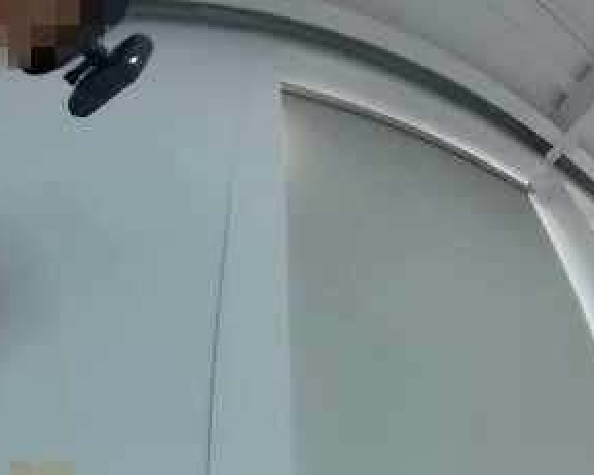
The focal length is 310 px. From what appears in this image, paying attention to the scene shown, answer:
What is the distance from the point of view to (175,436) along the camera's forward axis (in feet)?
0.859

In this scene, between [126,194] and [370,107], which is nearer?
[126,194]

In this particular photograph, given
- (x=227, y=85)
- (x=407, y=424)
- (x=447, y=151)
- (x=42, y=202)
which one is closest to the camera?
(x=42, y=202)

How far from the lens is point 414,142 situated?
1.521m

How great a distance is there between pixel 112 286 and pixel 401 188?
1.053 metres

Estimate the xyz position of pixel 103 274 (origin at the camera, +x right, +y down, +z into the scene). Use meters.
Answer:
(-0.252, 0.035, 0.369)

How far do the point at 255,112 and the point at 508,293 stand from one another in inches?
40.49

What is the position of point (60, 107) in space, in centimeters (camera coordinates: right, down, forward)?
(-50.8, -32.7, 61.3)

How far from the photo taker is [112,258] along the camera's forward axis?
0.389 meters

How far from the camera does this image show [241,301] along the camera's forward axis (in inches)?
15.85

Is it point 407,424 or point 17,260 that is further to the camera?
point 407,424

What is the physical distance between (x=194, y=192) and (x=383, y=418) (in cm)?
56.1

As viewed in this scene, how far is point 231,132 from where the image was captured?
68.2cm

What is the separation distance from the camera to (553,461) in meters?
0.645

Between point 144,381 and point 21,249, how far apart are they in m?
0.272

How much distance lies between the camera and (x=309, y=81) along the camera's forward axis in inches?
54.08

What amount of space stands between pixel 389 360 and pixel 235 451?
47.4 cm

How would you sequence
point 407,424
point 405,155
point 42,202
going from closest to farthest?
point 42,202 < point 407,424 < point 405,155

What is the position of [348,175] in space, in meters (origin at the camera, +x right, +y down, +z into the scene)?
(0.171, -0.210, 1.091)

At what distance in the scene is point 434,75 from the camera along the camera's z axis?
64.37 inches

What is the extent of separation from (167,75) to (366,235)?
0.702 metres

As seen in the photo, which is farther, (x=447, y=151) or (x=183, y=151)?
(x=447, y=151)

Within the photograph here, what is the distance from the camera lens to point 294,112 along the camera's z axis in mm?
1283
